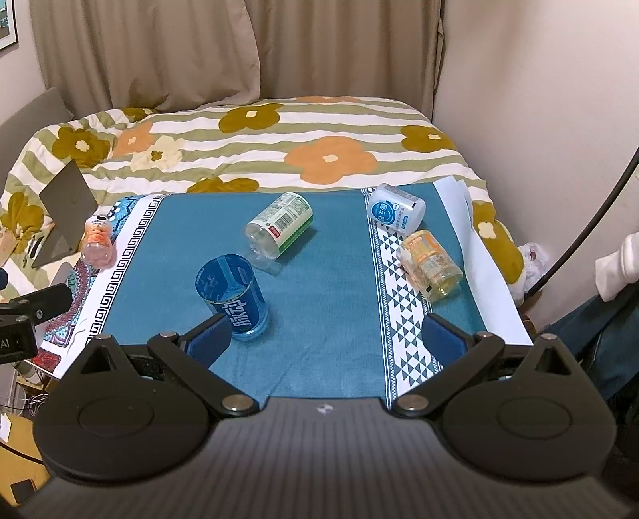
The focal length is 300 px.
Operator: Camera distance of the surface at [157, 72]? I need it in cm.
Robot: 119.8
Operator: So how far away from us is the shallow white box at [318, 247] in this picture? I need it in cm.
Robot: shallow white box not visible
Operator: Do you have the blue-clothed worktop in sight? Return a boolean.
Robot: true
